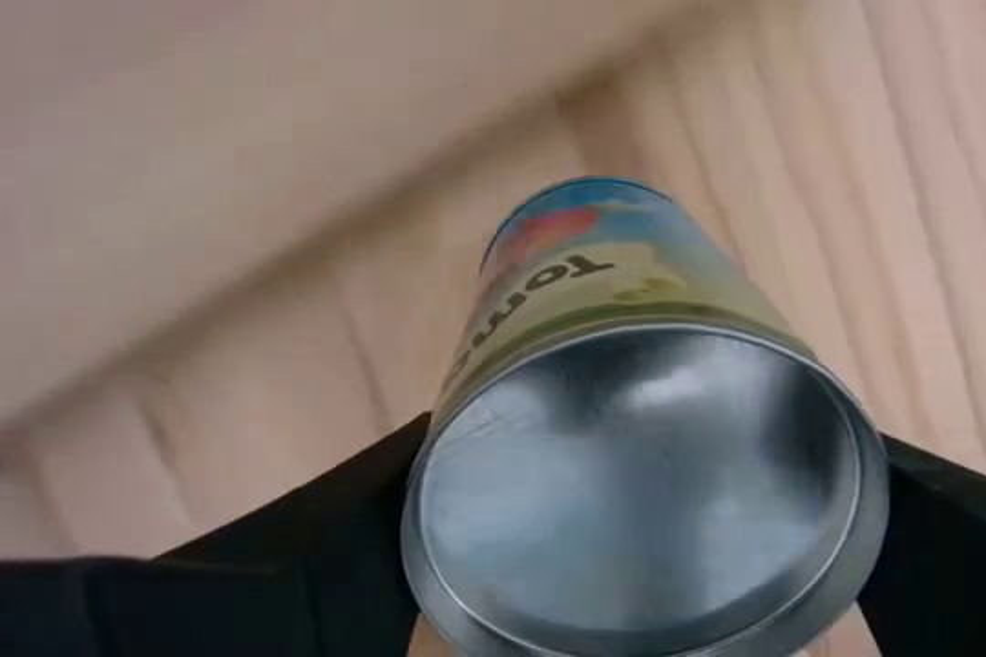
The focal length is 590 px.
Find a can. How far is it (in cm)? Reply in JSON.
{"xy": [629, 455], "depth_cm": 8.9}
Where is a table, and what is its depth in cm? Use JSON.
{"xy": [950, 165], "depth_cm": 27.2}
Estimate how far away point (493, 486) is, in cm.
8.6
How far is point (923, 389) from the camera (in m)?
0.280
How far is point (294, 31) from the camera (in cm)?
20.0
